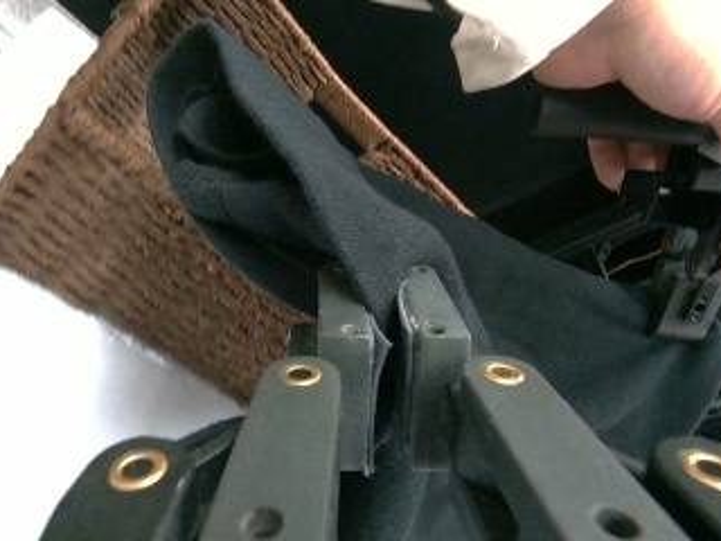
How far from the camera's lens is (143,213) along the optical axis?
218 mm

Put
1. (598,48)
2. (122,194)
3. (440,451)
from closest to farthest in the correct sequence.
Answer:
(440,451) < (598,48) < (122,194)

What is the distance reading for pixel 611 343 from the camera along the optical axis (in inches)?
10.22

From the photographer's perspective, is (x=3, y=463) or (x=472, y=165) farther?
(x=472, y=165)

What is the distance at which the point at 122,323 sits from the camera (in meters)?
0.281

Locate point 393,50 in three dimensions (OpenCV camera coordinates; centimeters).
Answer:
(7.1, -48.9, 109.2)

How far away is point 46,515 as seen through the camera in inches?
8.62

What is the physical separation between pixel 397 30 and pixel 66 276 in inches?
38.68

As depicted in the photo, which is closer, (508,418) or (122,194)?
(508,418)

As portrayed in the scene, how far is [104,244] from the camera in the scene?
234 millimetres

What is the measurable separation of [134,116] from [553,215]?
1.315 m

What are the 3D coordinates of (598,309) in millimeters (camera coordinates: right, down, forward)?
(121, 20, 257)

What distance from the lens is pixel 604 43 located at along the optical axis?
0.181 m

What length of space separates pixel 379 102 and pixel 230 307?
104.4cm

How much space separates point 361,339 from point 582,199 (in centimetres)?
146.8

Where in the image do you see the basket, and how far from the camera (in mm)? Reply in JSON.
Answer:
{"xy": [111, 237], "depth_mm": 231}

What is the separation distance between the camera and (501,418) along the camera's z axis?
0.211 feet

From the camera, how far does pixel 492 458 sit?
0.206 feet
